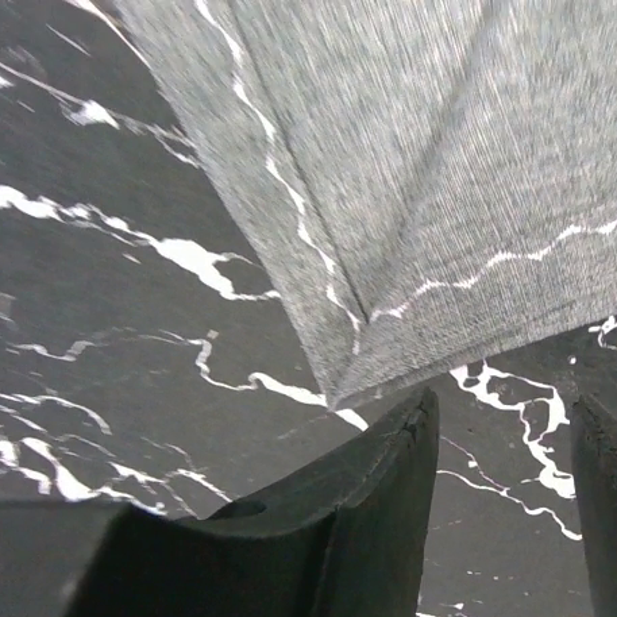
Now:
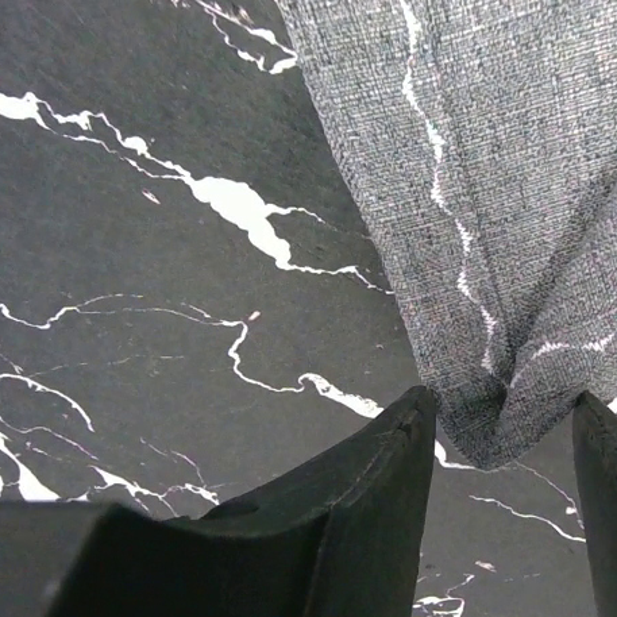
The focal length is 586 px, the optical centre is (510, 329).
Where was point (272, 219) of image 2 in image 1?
[216, 265]
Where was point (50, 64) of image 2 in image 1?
[58, 178]
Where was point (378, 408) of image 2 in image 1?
[313, 395]
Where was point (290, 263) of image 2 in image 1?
[233, 294]
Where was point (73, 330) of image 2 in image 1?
[88, 358]
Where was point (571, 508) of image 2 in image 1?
[472, 462]
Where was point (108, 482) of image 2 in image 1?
[123, 474]
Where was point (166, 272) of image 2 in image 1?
[148, 309]
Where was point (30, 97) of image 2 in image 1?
[46, 201]
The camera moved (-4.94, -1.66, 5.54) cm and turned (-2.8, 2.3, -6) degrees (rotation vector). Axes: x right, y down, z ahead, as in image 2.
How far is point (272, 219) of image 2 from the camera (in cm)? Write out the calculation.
Match in image 1: (216, 265)
Lens distortion: small
Without the rotation = (216, 265) rotated by (2.8, -2.3, 6) degrees = (194, 202)
Shift in x = 194 - 272 = -78 px
Pixels from centre = 194 - 510 = -316 px
Depth = (focal length · move right - pixels from centre · move ahead) / shift = (586 · (-4.94) - (-316) · 5.54) / (-78) = (-2894.84 - (-1750.64)) / (-78) = -1144.2 / (-78) = 14.7 cm
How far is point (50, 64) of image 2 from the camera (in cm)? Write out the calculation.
Match in image 1: (58, 178)
Lens distortion: too large to triangulate
Depth ≈ 12.4 cm
